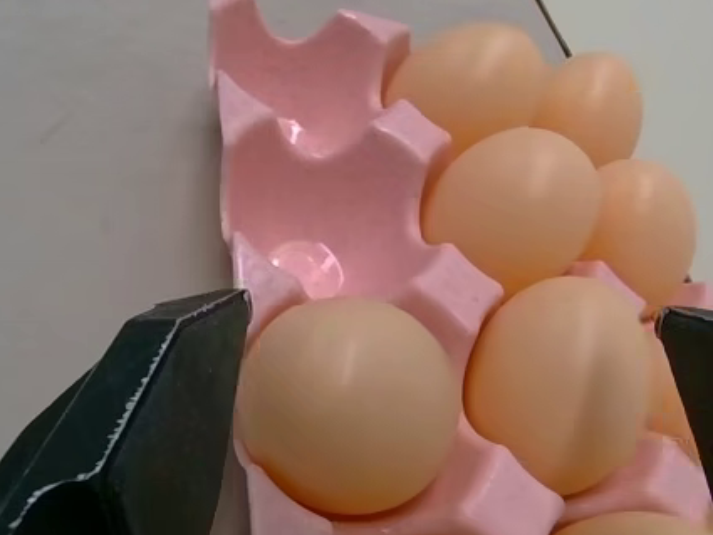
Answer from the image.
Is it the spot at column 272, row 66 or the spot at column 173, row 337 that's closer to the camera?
the spot at column 173, row 337
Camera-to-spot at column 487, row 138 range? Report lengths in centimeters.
roughly 16.4 cm
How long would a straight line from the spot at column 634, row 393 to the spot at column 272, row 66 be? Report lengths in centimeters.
roughly 12.4 cm
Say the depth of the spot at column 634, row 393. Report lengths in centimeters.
roughly 13.1 cm
